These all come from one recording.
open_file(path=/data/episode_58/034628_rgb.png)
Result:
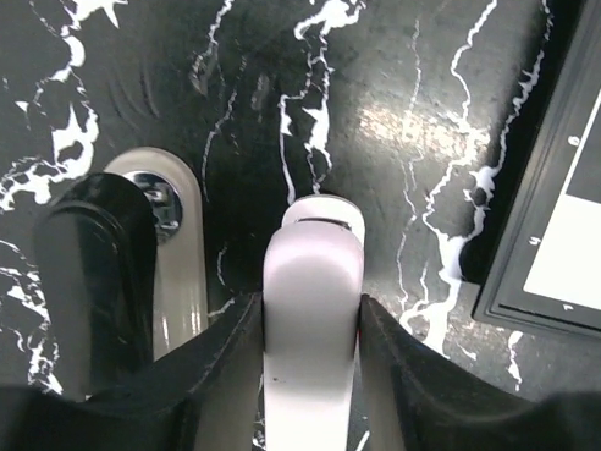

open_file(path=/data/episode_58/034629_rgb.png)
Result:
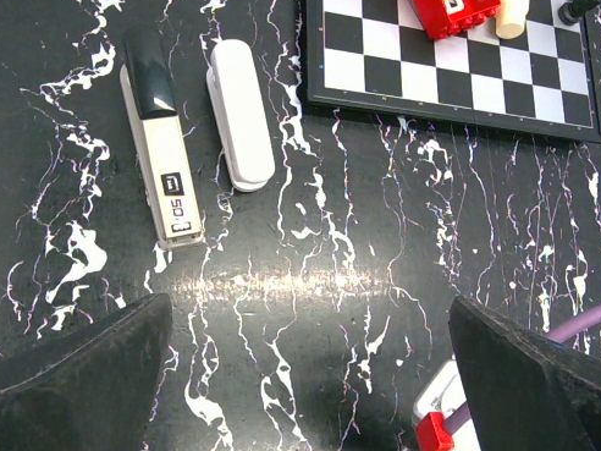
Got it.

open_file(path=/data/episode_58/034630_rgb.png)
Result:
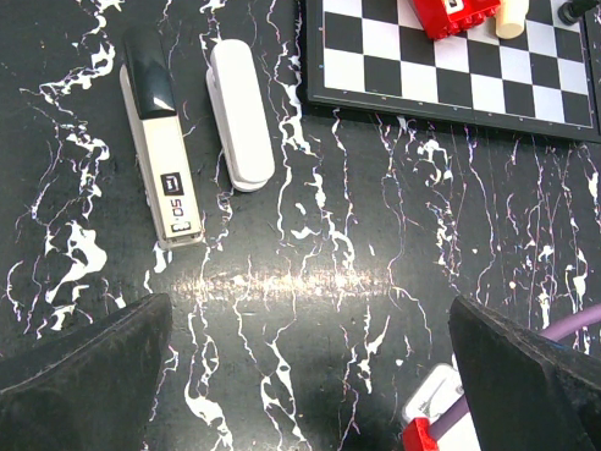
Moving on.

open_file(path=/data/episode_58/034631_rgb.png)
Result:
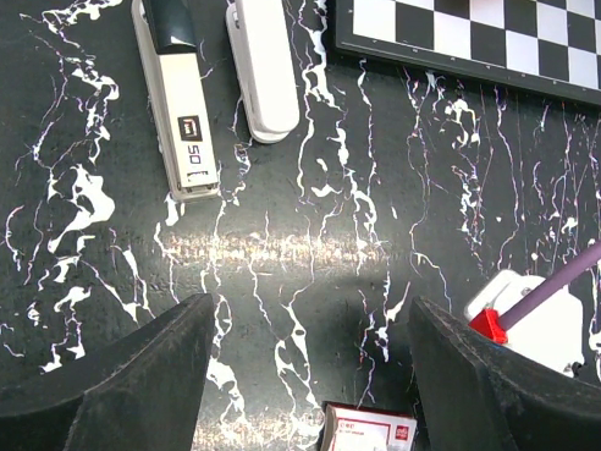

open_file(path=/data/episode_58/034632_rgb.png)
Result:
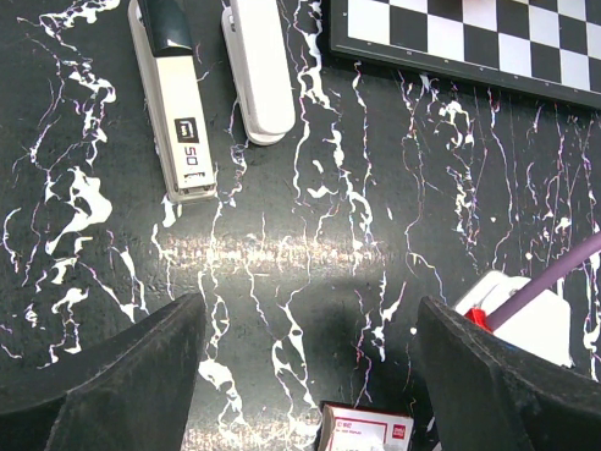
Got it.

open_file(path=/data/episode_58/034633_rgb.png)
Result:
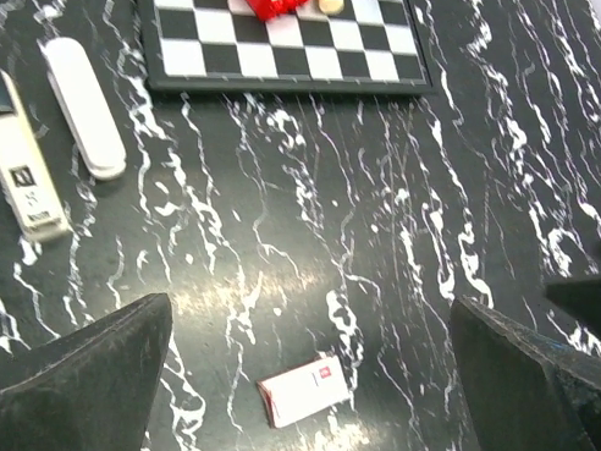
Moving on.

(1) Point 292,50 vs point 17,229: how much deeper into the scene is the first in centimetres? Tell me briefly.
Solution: It's 11.6 centimetres deeper.
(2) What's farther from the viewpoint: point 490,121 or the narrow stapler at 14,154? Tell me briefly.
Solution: Point 490,121 is the more distant one.
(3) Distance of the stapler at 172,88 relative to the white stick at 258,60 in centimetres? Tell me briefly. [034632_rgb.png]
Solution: I get 6.2 centimetres.
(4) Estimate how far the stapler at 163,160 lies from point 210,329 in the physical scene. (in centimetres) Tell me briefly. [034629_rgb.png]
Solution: roughly 12.6 centimetres
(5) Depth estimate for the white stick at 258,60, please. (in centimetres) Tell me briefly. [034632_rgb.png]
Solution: I'd estimate 32.8 centimetres.
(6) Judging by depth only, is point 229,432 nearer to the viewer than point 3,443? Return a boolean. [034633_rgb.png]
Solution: False
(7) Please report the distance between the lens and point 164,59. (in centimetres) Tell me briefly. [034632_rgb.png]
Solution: Looks like 30.2 centimetres.
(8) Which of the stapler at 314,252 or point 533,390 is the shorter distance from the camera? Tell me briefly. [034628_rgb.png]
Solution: Should be the stapler at 314,252.
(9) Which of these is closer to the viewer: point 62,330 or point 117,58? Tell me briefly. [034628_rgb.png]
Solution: That's point 62,330.
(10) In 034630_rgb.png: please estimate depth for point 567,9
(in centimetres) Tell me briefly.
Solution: Around 48.8 centimetres.
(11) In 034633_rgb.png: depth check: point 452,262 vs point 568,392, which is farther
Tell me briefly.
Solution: Point 452,262 is farther.
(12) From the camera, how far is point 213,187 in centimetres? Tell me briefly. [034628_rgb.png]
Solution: The depth is 18.5 centimetres.
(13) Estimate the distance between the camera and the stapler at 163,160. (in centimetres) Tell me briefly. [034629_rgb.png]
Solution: The camera is 32.8 centimetres from the stapler at 163,160.
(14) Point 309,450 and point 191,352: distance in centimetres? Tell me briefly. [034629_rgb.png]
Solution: Approximately 11.6 centimetres.
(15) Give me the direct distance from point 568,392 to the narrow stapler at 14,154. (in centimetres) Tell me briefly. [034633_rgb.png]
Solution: Somewhere around 38.3 centimetres.
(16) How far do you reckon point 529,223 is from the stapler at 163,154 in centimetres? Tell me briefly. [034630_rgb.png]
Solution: I'd say 34.1 centimetres.
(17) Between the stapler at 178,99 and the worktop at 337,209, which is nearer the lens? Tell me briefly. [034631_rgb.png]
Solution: It looks like the stapler is nearer.
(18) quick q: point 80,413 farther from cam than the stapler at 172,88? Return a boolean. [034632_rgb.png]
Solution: False
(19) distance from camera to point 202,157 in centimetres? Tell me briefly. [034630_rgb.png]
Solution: It's about 38.2 centimetres away.
